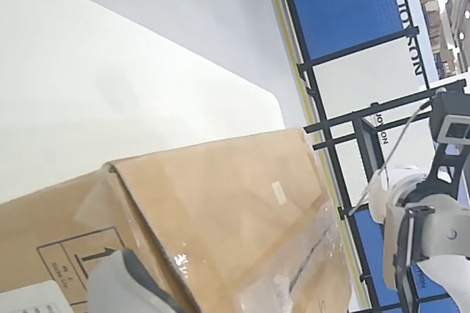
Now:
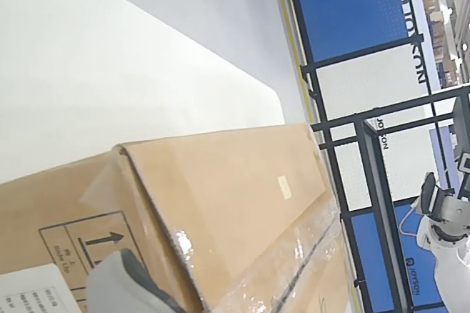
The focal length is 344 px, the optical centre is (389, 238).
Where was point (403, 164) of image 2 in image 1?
[403, 159]
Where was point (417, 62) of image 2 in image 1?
[414, 54]
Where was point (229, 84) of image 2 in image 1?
[228, 91]
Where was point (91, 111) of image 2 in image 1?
[102, 128]
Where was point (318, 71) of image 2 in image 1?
[315, 68]
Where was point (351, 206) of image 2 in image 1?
[354, 202]
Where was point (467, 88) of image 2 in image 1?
[462, 81]
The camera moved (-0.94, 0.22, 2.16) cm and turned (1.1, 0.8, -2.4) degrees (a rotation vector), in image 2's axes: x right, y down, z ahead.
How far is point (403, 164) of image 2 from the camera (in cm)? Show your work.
In image 1: (403, 159)
Lens distortion: small
Without the rotation = (403, 159) rotated by (-1.1, -0.8, 2.4) degrees = (401, 167)
Parallax in y = 167 - 164 = 3 px, too small to triangulate
Depth ≈ 315.9 cm
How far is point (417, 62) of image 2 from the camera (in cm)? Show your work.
In image 1: (414, 54)
Lens distortion: small
Without the rotation = (414, 54) rotated by (-1.1, -0.8, 2.4) degrees = (416, 64)
Parallax in y = 64 - 62 = 2 px, too small to triangulate
Depth ≈ 305.8 cm
